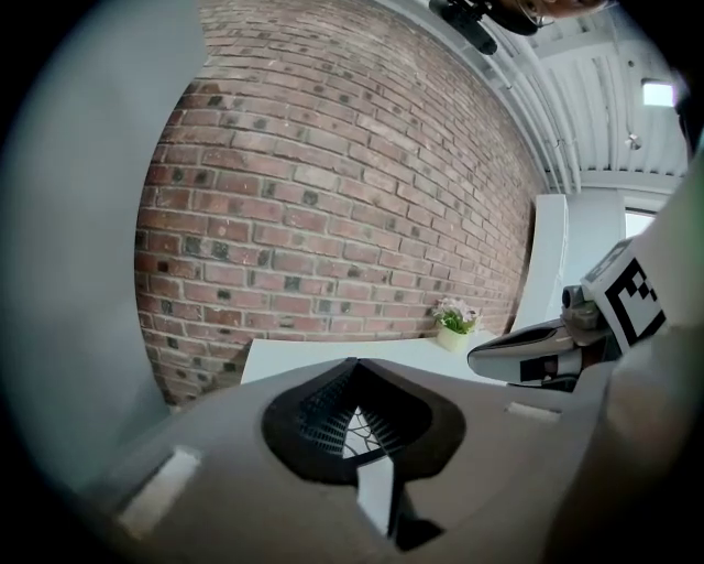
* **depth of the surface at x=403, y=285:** 0.570 metres
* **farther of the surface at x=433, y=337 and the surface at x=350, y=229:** The surface at x=433, y=337
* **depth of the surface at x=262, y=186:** 0.346 metres
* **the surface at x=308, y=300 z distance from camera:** 0.455 metres
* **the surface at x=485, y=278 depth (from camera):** 0.795 metres
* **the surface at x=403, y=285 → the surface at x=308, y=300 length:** 0.325 metres
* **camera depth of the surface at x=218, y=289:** 0.357 metres
